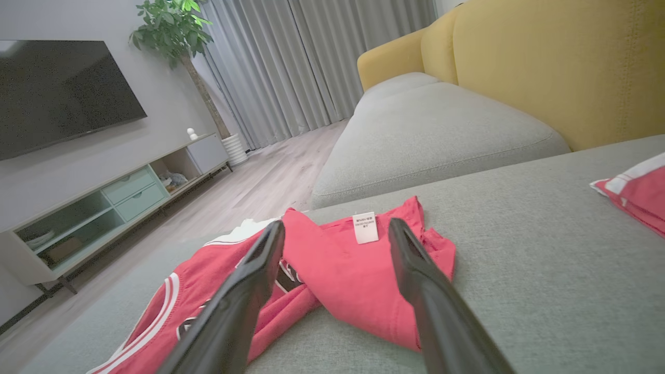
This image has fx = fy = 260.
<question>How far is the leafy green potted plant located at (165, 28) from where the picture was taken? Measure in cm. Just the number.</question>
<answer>264.7</answer>
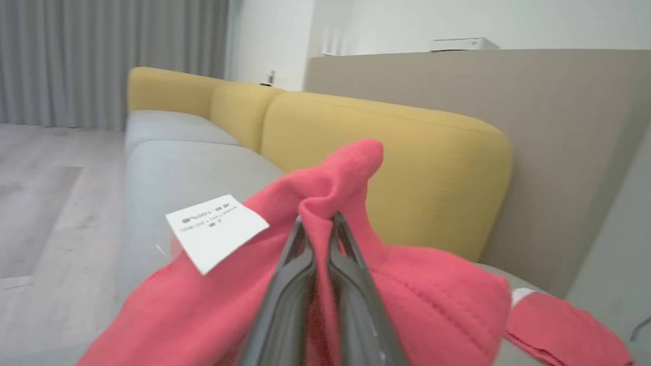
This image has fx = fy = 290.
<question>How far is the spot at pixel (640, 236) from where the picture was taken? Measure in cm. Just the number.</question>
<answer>75.5</answer>
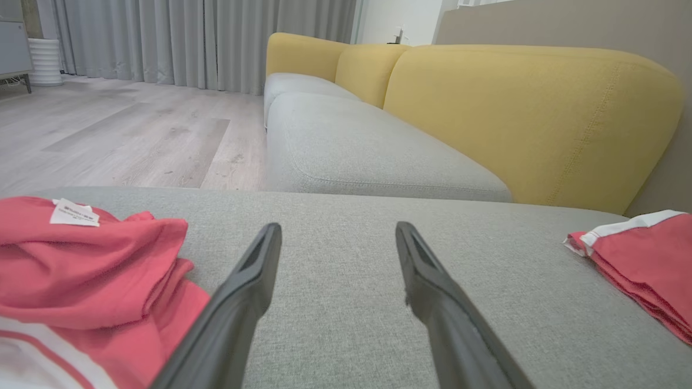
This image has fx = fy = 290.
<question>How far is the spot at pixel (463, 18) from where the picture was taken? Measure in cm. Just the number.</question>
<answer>150.5</answer>
